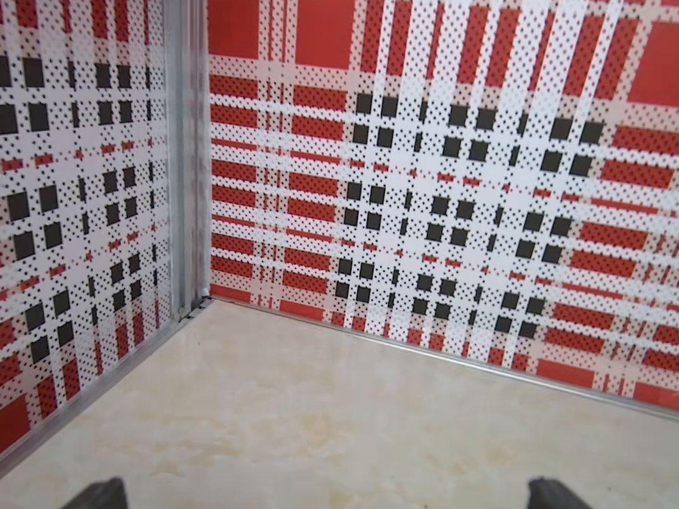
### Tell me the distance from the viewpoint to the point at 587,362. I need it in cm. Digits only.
56

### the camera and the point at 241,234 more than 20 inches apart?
Yes.

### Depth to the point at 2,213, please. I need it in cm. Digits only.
33

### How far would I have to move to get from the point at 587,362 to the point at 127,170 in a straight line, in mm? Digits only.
597

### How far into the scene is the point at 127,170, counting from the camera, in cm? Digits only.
46

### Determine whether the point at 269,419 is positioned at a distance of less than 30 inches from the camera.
Yes.

